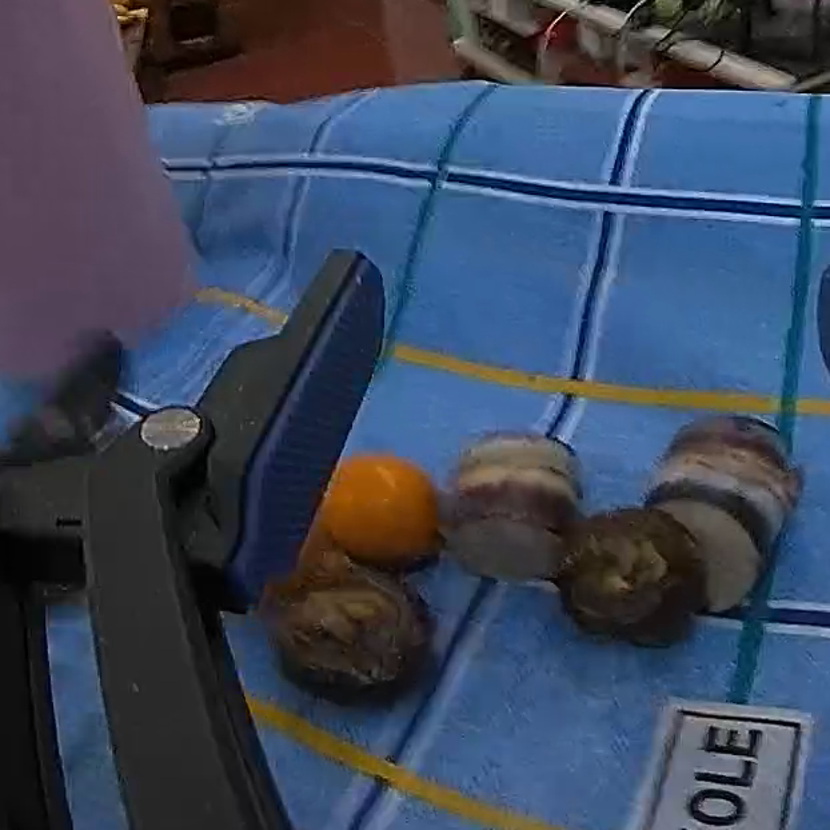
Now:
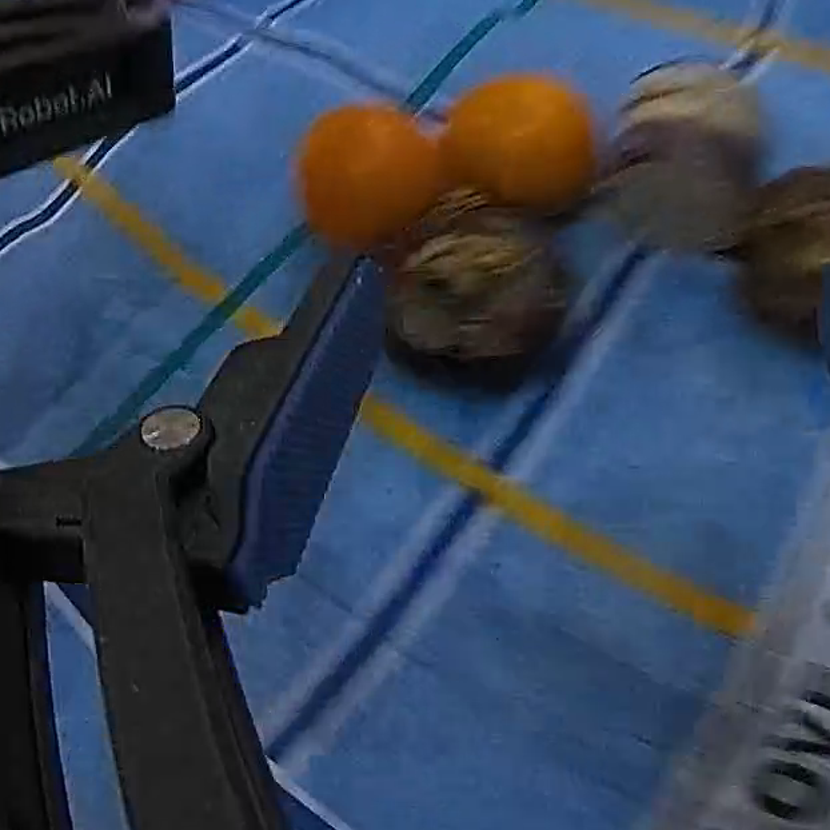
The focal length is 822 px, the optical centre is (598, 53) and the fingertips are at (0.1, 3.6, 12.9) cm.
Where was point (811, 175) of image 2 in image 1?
[614, 514]
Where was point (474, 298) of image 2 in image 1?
[354, 640]
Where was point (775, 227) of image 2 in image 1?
[581, 562]
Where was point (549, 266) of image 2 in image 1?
[410, 610]
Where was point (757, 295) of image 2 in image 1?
[582, 612]
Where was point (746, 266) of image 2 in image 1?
[570, 589]
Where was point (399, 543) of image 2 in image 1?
[328, 821]
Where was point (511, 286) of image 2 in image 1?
[382, 629]
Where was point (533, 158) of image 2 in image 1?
[388, 525]
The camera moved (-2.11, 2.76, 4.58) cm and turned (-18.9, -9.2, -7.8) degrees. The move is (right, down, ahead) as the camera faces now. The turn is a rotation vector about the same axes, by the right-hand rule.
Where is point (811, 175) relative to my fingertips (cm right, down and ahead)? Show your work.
Same point in image 1: (614, 514)
Lens distortion: too large to triangulate
Depth by eye ≈ 16.2 cm
Right of the camera ≈ 4.4 cm
Down from the camera ≈ 2.5 cm
Offset = (right, down, depth) − fingertips = (4.4, 2.5, 16.2) − (0.1, 3.6, 12.9) = (4.3, -1.1, 3.3) cm
Between the fingers? no
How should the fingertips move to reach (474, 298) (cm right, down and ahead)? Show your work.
Same point in image 1: (354, 640)
Lens distortion: too large to triangulate
Depth by eye ≈ 15.2 cm
Right of the camera ≈ -2.4 cm
Down from the camera ≈ 4.7 cm
Offset = (right, down, depth) − fingertips = (-2.4, 4.7, 15.2) − (0.1, 3.6, 12.9) = (-2.5, 1.1, 2.3) cm
Between the fingers? no
